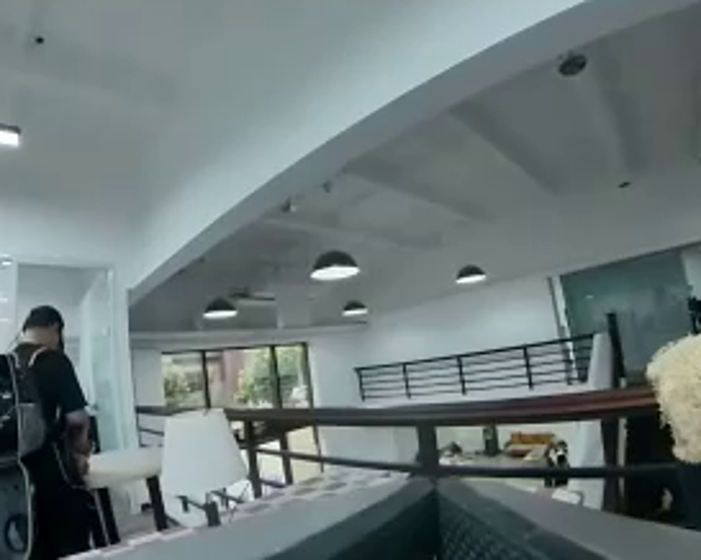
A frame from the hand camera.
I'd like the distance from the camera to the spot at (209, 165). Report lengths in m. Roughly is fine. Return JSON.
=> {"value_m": 2.5}
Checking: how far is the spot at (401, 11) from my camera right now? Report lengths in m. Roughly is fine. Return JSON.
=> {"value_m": 1.4}
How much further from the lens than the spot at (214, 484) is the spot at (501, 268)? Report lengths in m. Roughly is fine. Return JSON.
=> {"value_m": 5.5}
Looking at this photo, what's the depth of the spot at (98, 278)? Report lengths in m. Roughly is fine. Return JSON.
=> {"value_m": 3.6}
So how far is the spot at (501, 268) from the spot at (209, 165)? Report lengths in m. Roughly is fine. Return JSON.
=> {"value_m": 5.2}
